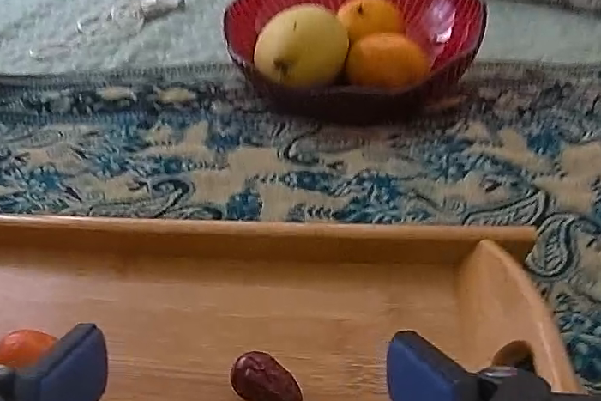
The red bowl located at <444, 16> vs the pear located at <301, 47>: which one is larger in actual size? The red bowl
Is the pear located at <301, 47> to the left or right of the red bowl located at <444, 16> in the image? Left
